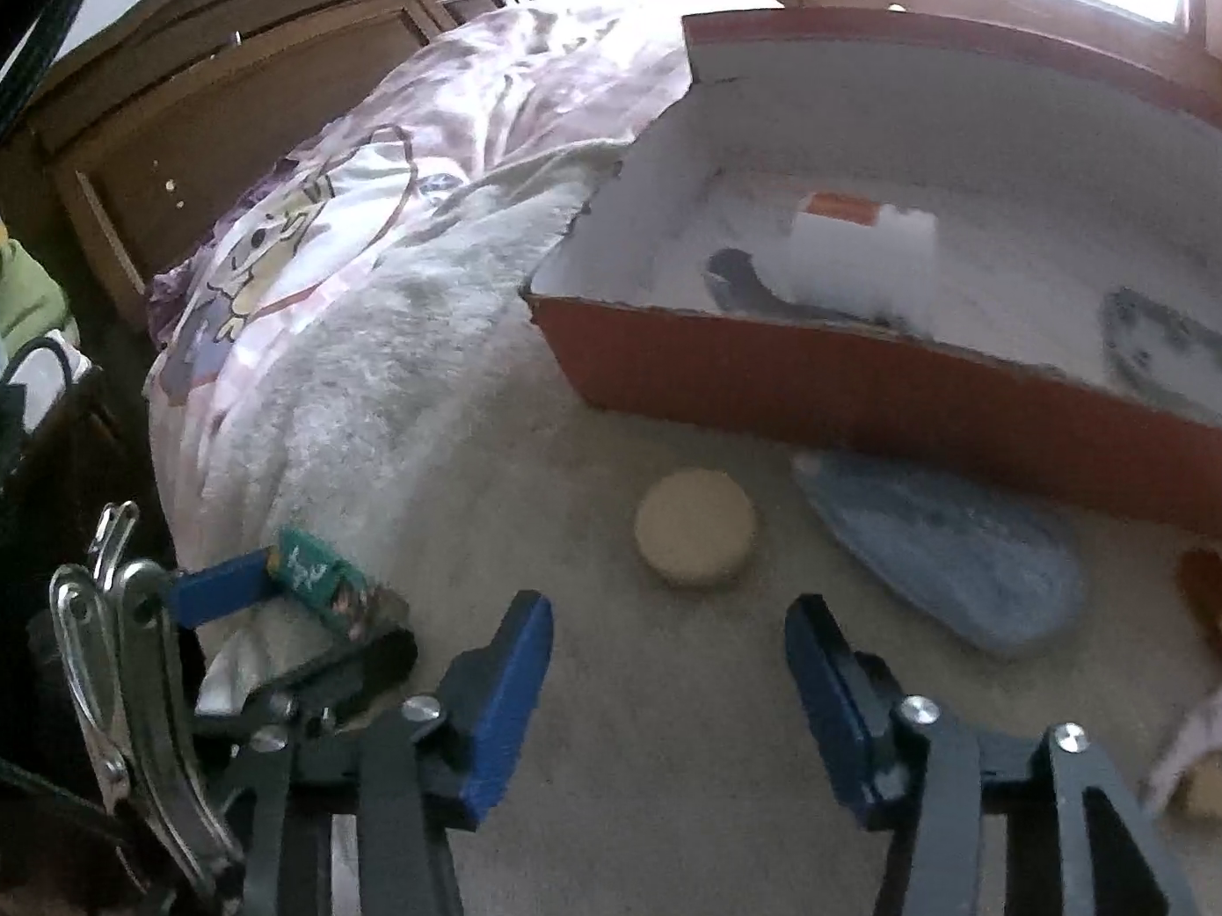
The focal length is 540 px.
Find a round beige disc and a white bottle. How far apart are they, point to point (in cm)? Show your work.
Round beige disc: at (694, 515), depth: about 13.6 cm
White bottle: at (862, 252), depth: about 14.2 cm
Difference across the image: about 9.1 cm
Depth difference = 14.2 - 13.6 = 0.6 cm
Distance = sqrt(difference across the image^2 + depth difference^2) = sqrt(9.1^2 + 0.6^2) = 9.1 cm
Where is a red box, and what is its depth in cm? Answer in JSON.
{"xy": [862, 393], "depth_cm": 12.2}
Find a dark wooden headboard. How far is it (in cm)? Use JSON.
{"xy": [290, 94], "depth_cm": 54.9}
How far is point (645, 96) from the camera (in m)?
0.348
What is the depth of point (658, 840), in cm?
10.5
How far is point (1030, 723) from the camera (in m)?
0.096
